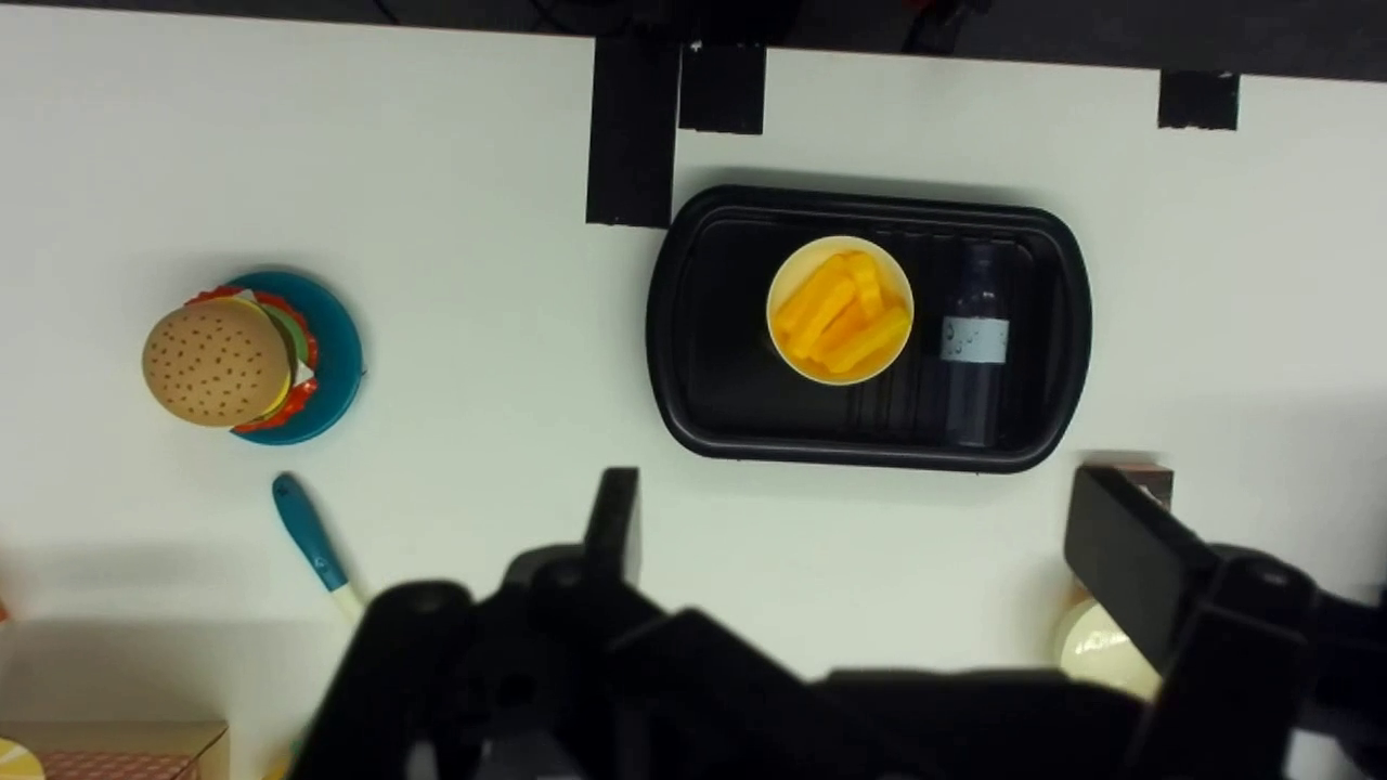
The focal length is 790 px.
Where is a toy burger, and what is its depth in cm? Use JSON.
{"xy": [222, 363], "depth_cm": 40.5}
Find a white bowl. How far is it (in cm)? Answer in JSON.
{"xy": [889, 271], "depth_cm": 44.6}
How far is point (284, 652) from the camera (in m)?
0.483
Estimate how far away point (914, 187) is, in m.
0.475
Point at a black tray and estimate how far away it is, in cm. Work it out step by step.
Pixel: (695, 432)
Endpoints: (647, 315), (1091, 348)
Size in the image = √((1091 - 647)² + (348 - 315)²) = 445 px
Physical size ≈ 25.8 cm
Distance from the camera = focal length · physical size / size in the image = 790 · 25.8 / 445 = 45.8 cm
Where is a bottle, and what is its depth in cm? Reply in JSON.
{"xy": [975, 379], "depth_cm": 47.7}
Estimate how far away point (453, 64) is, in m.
0.459
